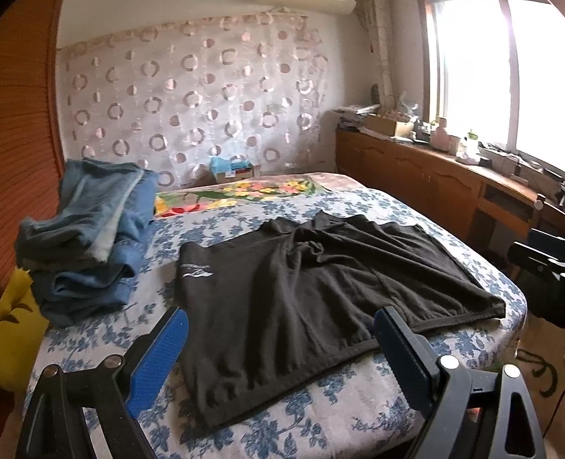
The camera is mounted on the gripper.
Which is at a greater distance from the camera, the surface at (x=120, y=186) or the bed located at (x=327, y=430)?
The surface at (x=120, y=186).
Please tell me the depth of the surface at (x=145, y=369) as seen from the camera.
About 66 mm.
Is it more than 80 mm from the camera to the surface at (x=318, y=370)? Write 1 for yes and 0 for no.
1
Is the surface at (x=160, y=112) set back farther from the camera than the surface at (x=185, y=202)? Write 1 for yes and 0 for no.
1
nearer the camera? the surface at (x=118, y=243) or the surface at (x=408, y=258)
The surface at (x=118, y=243).
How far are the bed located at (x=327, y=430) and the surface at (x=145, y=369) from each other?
About 149 mm.
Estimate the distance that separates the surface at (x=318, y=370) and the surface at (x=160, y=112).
About 1991 mm.
